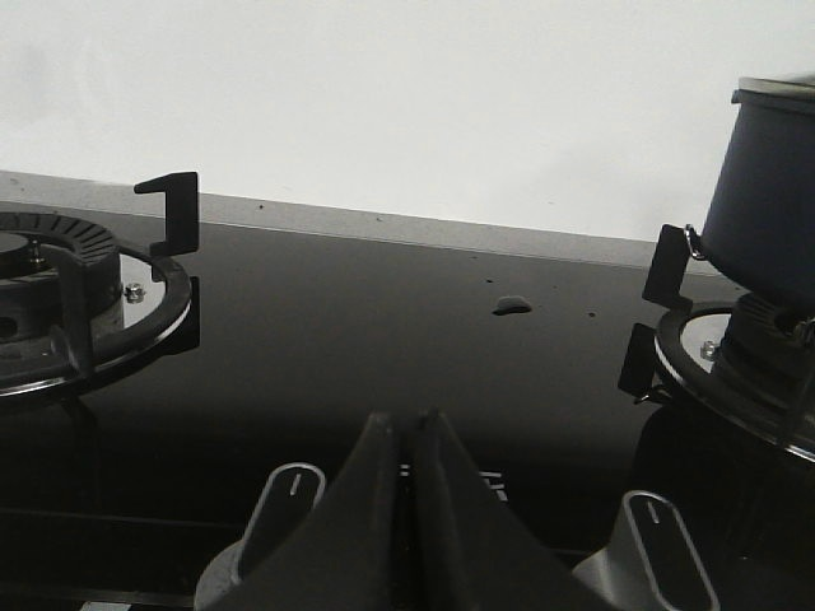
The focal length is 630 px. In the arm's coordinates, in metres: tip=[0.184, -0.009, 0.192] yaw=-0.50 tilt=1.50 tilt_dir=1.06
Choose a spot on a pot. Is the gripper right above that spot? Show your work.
Pot: pixel (769, 190)
Going straight down, the gripper lands: below the picture
Gap right in the picture ≈ 0.160 m
Gap up in the picture ≈ 0.175 m
Picture right, in the arm's axes = (cos(yaw), sin(yaw)) = (cos(-0.50), sin(-0.50)) = (0.878, -0.479)
Picture up, in the arm's axes = (-sin(yaw), cos(yaw)) = (0.479, 0.878)
Move = gap right * picture right + gap up * picture up = 0.160 * (0.878, -0.479) + 0.175 * (0.479, 0.878) = (0.224, 0.077) m
New position = tip + move = (0.184, -0.009) + (0.224, 0.077) = (0.408, 0.068) m
Length of the move = sqrt(0.224^2 + 0.077^2) = 0.237 m
Lined up (within 0.02 m)? 0.237 >= 0.02, so no
